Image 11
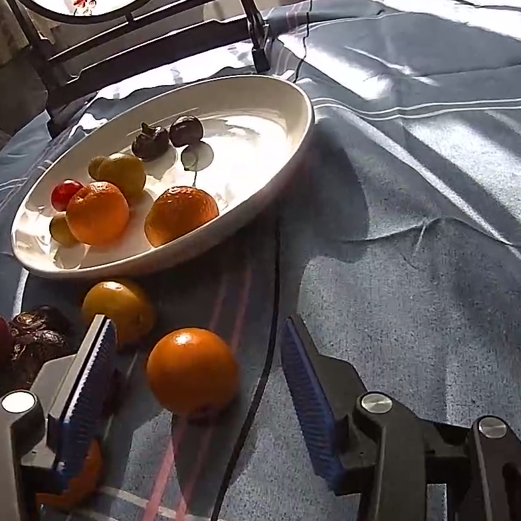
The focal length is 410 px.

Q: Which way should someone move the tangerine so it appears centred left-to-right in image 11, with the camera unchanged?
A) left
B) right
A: B
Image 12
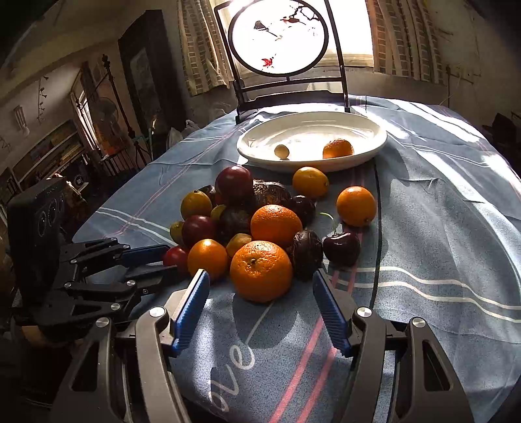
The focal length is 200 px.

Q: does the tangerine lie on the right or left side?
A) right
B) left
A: A
